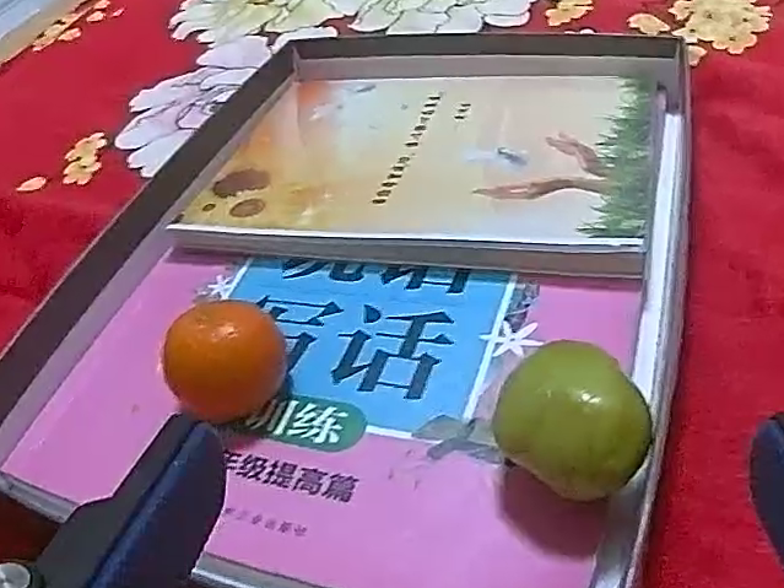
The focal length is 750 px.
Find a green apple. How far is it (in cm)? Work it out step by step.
Pixel: (572, 420)
Edges: (536, 479), (615, 360)
Size in pixels = √((615 − 536)² + (479 − 360)²) = 143 px
Physical size ≈ 3.7 cm
Distance = focal length × physical size / size in pixels = 750 × 3.7 / 143 = 19.4 cm
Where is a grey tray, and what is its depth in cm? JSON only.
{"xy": [60, 316], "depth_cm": 25.8}
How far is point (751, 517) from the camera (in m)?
0.185
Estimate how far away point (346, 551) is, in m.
0.194
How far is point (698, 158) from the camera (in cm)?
32.0
